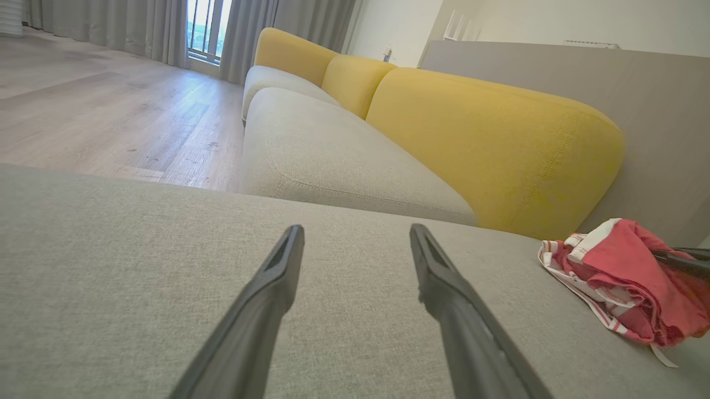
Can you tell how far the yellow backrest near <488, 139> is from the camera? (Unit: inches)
about 30.4 inches
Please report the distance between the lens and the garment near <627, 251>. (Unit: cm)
about 34.8 centimetres
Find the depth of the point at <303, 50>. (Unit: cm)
about 234.4 centimetres
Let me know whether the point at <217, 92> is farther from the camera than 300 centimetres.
no
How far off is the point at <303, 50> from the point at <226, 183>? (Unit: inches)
about 72.4 inches
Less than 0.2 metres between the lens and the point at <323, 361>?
yes
